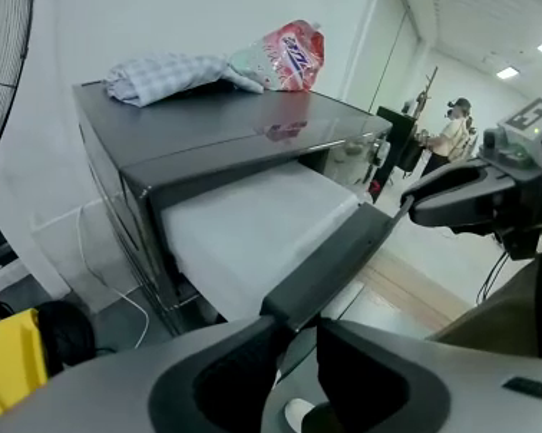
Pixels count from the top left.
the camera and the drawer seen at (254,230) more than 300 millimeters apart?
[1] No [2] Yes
[1] No
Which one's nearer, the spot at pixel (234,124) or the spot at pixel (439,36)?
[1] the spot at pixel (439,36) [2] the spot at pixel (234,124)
[2] the spot at pixel (234,124)
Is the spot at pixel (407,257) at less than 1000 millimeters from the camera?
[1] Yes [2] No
[2] No
